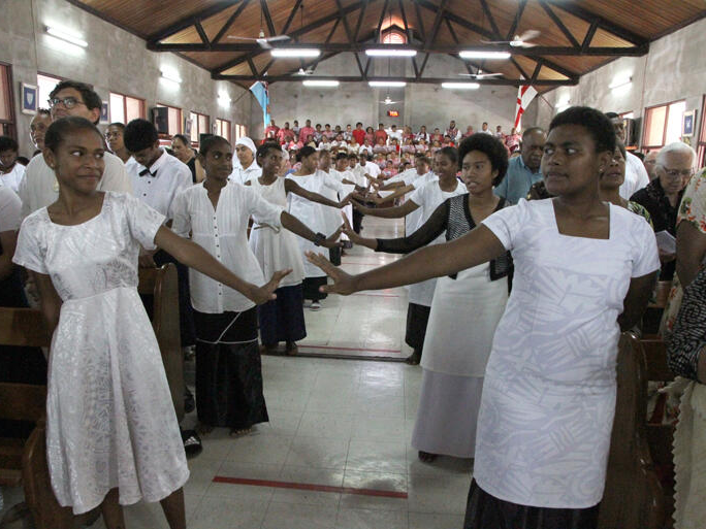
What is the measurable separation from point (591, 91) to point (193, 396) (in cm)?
1533

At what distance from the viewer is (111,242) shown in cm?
170

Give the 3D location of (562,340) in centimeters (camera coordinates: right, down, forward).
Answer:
(54, 20, 129)

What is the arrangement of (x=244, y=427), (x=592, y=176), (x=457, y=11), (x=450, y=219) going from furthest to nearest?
(x=457, y=11), (x=244, y=427), (x=450, y=219), (x=592, y=176)

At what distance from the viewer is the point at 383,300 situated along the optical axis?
5.84 m

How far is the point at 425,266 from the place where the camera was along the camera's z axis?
1376mm

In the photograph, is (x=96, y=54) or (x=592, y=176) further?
(x=96, y=54)

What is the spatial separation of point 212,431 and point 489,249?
2.20 metres

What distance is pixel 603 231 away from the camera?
4.35 ft

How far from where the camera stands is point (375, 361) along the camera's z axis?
4.01 m

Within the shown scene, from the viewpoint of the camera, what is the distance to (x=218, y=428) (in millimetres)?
2963

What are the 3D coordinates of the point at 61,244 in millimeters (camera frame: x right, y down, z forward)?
(-952, -64, 1638)

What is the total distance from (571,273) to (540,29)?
14.0 m

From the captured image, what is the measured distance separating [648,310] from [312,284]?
3.47m

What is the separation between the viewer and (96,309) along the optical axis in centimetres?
168

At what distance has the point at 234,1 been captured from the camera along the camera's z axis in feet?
39.9

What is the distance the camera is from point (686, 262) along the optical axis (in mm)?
1976

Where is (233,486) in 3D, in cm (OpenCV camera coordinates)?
(-57, 106, 239)

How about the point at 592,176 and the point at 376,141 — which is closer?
the point at 592,176

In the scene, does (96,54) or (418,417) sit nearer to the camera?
(418,417)

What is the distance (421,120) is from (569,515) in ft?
70.9

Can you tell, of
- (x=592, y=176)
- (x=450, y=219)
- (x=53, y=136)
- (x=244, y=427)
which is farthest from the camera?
(x=244, y=427)

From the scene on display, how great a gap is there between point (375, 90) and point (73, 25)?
14137mm
